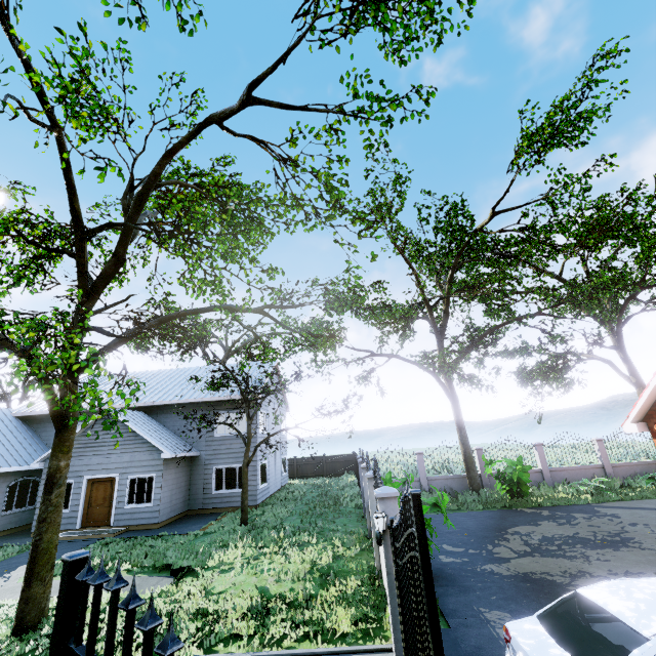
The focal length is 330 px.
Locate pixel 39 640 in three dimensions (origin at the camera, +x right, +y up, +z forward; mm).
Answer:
(-5907, -6390, 6715)

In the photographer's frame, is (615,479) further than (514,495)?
Yes

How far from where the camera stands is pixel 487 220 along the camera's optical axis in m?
15.6

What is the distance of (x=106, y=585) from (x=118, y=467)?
17.7m

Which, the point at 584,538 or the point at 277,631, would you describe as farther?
the point at 584,538

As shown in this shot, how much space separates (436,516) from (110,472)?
15508 millimetres

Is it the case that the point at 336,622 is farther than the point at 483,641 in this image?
Yes

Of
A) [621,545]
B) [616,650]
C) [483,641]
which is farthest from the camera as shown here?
[621,545]

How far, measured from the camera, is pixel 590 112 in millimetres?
11633

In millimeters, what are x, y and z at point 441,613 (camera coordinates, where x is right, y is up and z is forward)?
(2361, -5949, 6836)

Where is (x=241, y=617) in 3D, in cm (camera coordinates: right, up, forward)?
(-186, -623, 705)

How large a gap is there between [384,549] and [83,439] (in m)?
17.2

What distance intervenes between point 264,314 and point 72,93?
671 cm

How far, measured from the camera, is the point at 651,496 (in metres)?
15.0

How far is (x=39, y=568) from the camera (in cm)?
743

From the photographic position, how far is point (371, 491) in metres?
9.02

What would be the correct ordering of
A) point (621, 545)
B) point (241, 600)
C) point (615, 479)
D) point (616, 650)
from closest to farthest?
1. point (616, 650)
2. point (241, 600)
3. point (621, 545)
4. point (615, 479)

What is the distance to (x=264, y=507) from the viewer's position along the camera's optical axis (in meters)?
17.4

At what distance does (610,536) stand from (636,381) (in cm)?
1169

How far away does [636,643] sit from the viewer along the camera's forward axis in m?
4.48

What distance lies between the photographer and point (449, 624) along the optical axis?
632 cm

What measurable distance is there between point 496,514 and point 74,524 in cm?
1917

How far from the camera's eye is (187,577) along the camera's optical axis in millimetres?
9414
